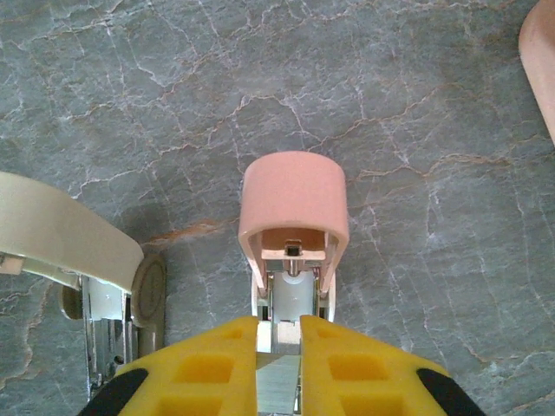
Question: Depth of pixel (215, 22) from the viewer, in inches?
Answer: I'd say 4.9 in.

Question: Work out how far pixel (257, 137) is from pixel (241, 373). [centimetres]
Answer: I'd say 8.6 cm.

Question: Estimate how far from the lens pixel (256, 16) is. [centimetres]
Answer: Its depth is about 12.2 cm.

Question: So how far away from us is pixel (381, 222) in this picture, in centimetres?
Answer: 12.9 cm from the camera.

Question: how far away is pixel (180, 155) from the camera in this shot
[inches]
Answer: Roughly 5.1 in.

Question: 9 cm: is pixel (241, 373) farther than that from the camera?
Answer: no

